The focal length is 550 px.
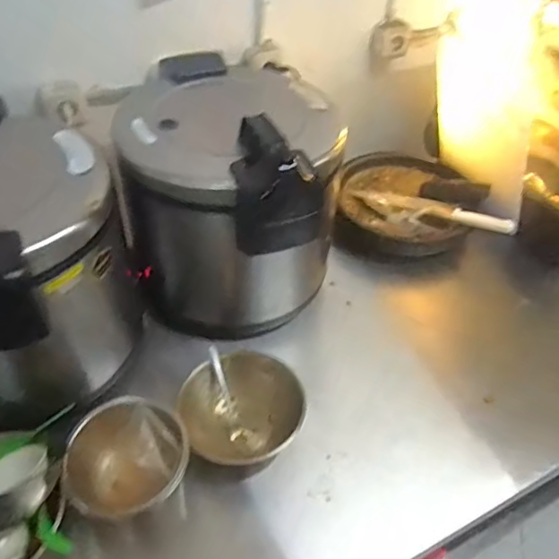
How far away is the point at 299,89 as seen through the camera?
0.914 metres

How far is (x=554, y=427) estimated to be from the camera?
89.1 cm

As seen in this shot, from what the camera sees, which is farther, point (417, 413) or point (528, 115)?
point (528, 115)

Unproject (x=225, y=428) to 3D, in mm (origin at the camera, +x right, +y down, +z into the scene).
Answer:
(-88, 242, 888)

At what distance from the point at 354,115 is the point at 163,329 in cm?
77.8

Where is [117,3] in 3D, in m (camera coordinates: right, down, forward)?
(-0.313, -0.534, 1.058)

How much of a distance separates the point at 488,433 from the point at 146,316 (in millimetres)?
615

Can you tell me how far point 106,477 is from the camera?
80.7cm

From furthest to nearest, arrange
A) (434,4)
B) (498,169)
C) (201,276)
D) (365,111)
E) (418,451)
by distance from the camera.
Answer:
(365,111)
(434,4)
(498,169)
(201,276)
(418,451)

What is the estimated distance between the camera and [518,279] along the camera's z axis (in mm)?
1180

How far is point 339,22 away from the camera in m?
1.280

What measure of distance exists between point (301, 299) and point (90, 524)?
501 millimetres

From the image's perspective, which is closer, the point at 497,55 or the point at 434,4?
the point at 497,55

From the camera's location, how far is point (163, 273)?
3.117 ft

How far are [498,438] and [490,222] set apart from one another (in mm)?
465

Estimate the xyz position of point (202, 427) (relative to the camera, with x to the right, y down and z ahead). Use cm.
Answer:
(-12.4, 24.1, 88.9)

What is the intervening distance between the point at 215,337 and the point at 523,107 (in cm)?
77.3

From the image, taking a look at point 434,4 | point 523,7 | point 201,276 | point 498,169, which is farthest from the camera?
point 434,4

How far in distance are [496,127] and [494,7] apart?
0.231m

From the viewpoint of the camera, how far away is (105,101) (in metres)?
1.121

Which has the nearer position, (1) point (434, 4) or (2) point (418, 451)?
(2) point (418, 451)

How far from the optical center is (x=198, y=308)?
991 mm

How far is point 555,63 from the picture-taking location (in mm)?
1052
